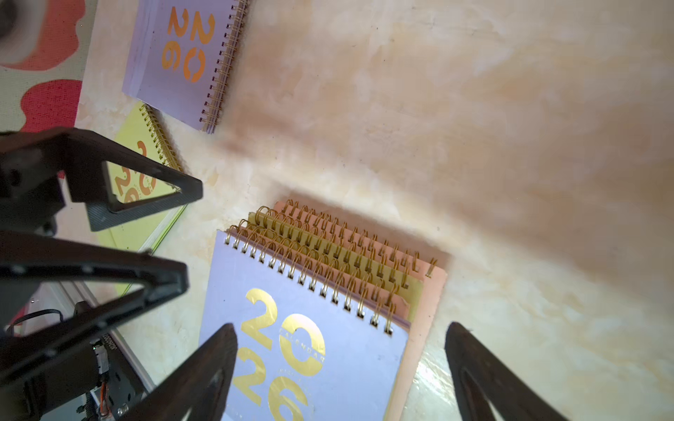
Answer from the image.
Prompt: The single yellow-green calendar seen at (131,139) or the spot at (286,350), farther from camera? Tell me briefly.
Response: That would be the single yellow-green calendar seen at (131,139).

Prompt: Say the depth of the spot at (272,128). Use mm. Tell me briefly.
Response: Looks like 229 mm.

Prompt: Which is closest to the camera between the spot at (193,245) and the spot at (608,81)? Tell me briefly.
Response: That's the spot at (608,81).

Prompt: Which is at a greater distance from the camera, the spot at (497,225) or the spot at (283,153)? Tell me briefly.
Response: The spot at (283,153) sits farther back.

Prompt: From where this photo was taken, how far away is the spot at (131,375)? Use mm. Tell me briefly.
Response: 317 mm from the camera.

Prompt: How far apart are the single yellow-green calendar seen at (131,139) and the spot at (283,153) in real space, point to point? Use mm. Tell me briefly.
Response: My estimate is 243 mm.

